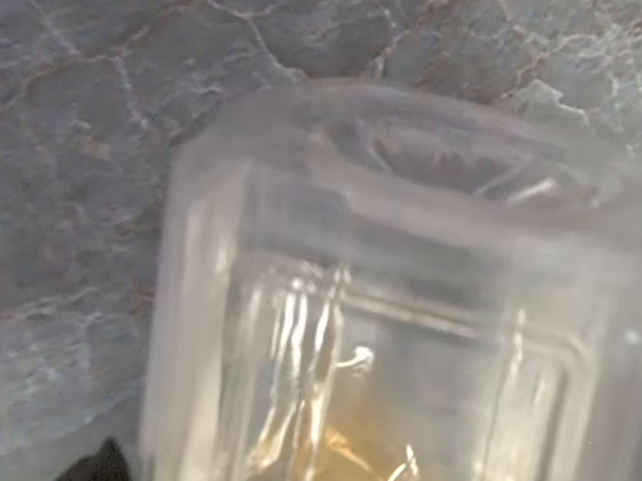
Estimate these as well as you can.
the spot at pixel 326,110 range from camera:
120 mm
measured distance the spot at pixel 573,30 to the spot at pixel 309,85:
52 mm
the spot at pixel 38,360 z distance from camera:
133 mm
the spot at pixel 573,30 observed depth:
118 mm
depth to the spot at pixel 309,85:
120 mm
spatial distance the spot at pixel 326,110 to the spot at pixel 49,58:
48 mm
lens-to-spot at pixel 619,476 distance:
143 mm
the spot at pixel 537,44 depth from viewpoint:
118 mm
